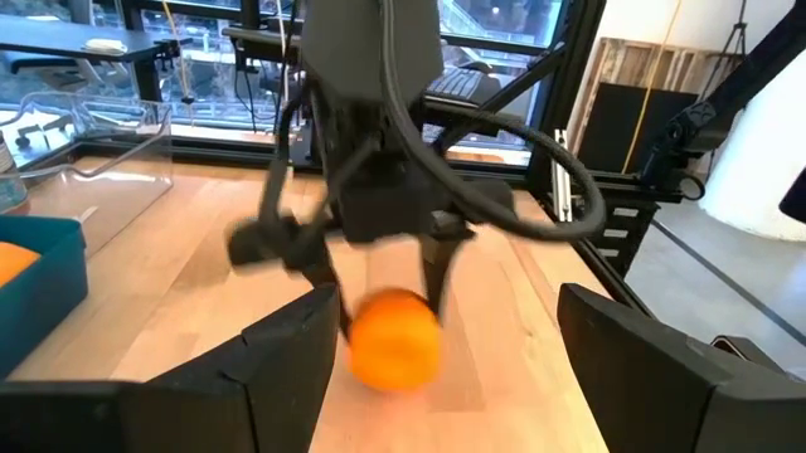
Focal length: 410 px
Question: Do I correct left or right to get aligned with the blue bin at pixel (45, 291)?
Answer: Left

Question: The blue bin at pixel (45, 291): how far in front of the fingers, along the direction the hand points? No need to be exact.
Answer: About 18 cm

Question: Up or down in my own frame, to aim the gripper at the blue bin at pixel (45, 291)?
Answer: Down

